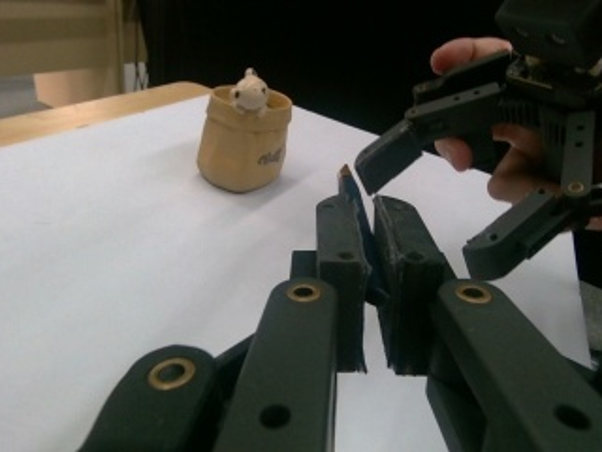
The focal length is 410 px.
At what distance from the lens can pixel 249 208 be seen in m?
0.360

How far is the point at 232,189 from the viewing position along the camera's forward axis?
1.222 ft

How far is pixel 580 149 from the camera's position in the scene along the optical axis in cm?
16.4

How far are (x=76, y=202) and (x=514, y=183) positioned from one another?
312 millimetres

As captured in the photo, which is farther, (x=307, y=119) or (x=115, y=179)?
(x=307, y=119)

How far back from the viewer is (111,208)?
32.6cm

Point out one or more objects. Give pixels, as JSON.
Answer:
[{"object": "brush", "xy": [347, 177]}]

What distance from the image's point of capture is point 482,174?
0.514m

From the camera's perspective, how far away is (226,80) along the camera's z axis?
4.449 ft

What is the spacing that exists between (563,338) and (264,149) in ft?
0.919

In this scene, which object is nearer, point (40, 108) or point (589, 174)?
point (589, 174)

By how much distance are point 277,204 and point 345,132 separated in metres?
0.224

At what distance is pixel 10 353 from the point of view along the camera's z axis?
8.27 inches

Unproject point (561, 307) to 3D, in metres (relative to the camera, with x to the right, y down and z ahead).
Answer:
(0.209, 0.066, 0.315)

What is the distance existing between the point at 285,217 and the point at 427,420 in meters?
0.200

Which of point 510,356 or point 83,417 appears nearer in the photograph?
point 510,356

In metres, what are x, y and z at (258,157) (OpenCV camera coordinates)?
(-0.037, -0.061, 0.363)

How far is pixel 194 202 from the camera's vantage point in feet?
1.157
